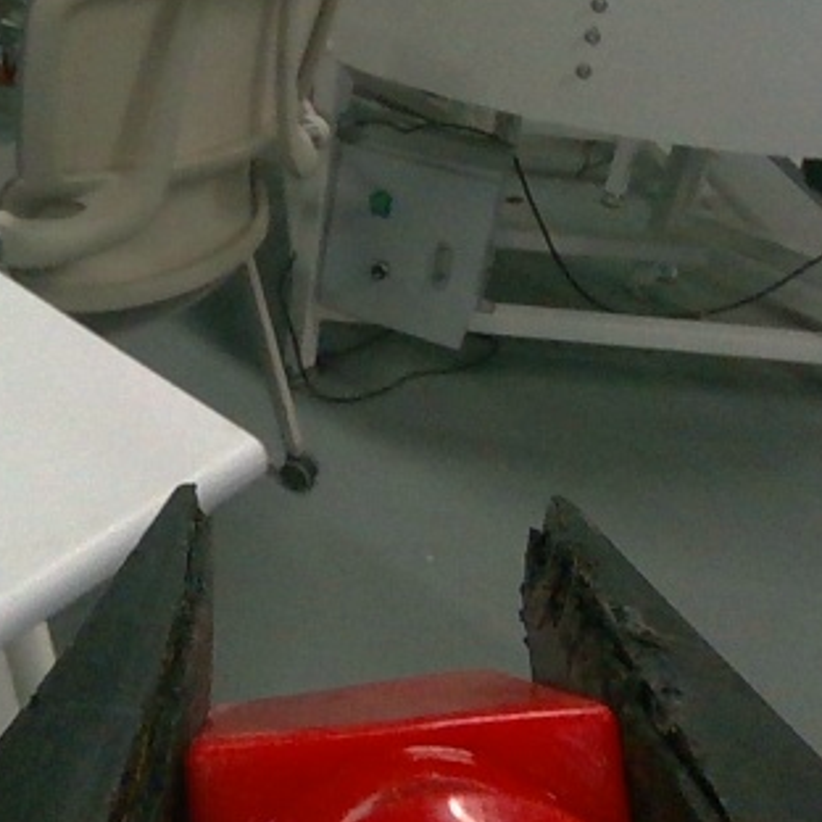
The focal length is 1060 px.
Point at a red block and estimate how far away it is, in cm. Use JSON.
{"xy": [446, 781], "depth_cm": 6.9}
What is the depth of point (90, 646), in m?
0.074
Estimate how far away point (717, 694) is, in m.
0.072
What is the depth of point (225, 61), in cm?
112.8
